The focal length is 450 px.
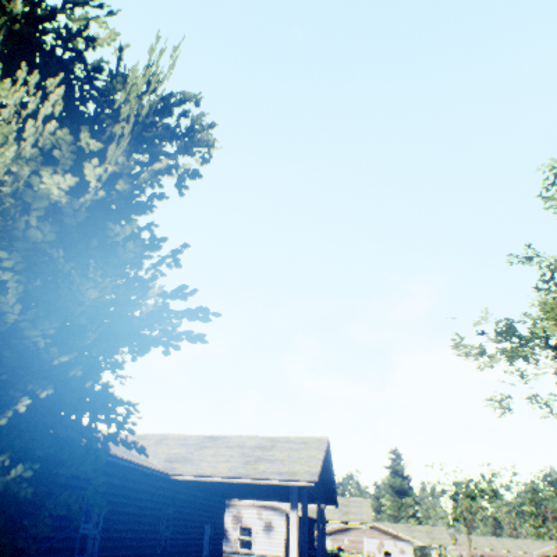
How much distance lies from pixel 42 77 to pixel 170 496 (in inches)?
595

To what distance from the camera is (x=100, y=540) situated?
10.7m

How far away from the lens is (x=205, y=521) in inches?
734

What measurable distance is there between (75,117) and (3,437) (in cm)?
295

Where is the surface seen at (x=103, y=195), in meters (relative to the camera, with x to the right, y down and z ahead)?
(-1.29, -0.59, 3.17)

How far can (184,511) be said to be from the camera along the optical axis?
54.0 feet

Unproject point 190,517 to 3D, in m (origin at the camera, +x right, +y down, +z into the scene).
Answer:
(-3.64, 9.80, 16.95)

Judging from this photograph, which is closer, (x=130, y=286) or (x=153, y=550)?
(x=130, y=286)

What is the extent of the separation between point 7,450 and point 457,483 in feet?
237

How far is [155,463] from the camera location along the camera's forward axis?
13.8m

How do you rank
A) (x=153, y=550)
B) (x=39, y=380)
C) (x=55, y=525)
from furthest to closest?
1. (x=153, y=550)
2. (x=55, y=525)
3. (x=39, y=380)

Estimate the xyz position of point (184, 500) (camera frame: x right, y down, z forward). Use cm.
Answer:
(-377, 889, 1656)

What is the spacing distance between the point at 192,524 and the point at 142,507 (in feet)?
16.3

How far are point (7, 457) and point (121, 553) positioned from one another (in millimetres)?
12193

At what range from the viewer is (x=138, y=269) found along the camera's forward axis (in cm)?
267

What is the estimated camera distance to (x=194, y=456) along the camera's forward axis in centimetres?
1475

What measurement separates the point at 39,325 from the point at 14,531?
149cm

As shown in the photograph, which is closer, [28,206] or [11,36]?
[28,206]

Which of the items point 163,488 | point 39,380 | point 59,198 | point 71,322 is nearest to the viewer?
point 39,380

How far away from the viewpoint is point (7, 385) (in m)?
2.48

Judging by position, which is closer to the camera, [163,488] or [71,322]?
[71,322]

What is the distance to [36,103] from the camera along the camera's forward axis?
2.68 m

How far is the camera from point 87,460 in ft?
9.33
